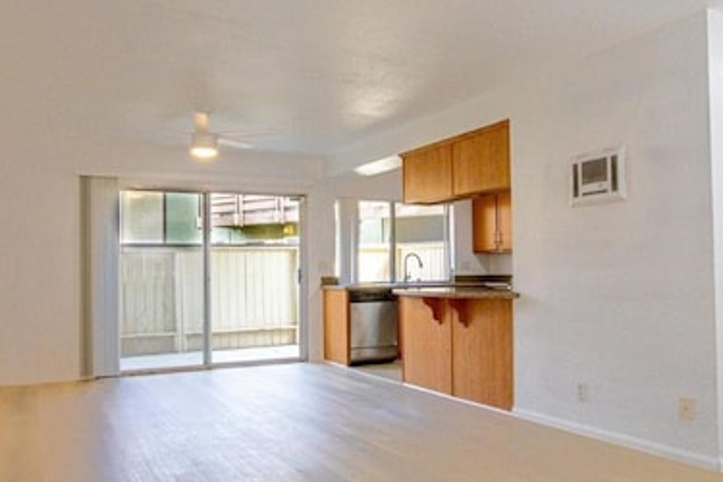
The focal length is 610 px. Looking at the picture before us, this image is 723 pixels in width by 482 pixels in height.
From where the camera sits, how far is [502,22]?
3.46m

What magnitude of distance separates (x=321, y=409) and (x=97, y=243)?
308cm

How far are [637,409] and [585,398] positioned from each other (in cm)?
35

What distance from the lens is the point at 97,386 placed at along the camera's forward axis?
5.62m

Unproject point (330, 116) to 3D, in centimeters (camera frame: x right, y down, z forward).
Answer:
(-28, -109, 545)

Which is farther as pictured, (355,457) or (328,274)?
(328,274)

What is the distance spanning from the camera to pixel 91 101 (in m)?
4.69

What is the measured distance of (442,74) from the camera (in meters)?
4.34

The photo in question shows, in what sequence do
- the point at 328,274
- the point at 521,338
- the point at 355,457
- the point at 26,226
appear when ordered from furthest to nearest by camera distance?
the point at 328,274, the point at 26,226, the point at 521,338, the point at 355,457

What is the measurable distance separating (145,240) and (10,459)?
3.58m

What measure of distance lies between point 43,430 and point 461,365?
3.14 meters

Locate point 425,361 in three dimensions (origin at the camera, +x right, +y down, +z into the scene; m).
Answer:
(0.56, 1.08, 5.44)

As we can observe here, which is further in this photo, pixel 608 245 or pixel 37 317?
pixel 37 317

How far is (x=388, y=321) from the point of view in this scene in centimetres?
726

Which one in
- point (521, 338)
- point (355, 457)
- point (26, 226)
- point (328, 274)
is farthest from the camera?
point (328, 274)

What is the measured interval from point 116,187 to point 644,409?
5.18m

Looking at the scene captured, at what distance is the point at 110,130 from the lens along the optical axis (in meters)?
5.68

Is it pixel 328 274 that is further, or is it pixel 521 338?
pixel 328 274

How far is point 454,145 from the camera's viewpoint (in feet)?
17.4

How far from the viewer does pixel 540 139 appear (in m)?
4.29

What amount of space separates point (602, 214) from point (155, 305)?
4839mm

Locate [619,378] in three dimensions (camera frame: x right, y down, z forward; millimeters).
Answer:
(1521, 820, 3663)

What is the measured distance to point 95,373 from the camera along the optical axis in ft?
19.8
